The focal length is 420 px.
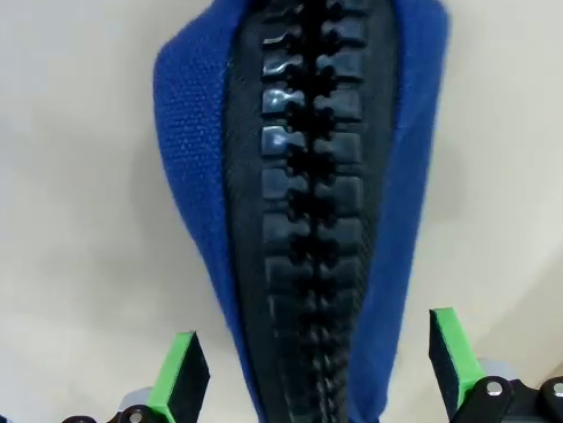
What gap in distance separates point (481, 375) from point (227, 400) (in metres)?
0.202

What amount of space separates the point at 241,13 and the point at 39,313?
0.222 meters

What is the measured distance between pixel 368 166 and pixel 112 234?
154 millimetres

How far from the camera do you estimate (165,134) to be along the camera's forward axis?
0.084 m

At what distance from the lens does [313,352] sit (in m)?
0.088

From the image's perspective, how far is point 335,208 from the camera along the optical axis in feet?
0.255

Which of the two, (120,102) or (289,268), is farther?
(120,102)

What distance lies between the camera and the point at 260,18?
0.078 meters

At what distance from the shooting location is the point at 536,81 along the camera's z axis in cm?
16.0

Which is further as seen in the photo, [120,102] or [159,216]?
[159,216]

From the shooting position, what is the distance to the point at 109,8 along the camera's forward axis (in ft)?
0.474

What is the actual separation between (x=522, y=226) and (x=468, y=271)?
38mm

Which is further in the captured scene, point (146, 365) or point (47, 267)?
point (146, 365)

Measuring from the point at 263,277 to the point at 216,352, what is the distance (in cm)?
17.0

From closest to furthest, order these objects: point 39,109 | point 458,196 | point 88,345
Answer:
1. point 39,109
2. point 458,196
3. point 88,345

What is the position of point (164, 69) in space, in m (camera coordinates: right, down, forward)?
(-0.025, -0.030, 0.084)

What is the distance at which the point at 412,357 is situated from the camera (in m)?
0.239

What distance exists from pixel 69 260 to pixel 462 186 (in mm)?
203

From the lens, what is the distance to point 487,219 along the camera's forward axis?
0.633 ft

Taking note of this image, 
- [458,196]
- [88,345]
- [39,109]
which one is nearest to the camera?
[39,109]

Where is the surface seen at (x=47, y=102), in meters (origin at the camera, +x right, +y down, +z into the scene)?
(-0.105, -0.048, 0.161)

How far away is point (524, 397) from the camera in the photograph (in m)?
0.087

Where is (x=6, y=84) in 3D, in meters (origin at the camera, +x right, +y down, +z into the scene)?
(-0.127, -0.058, 0.156)
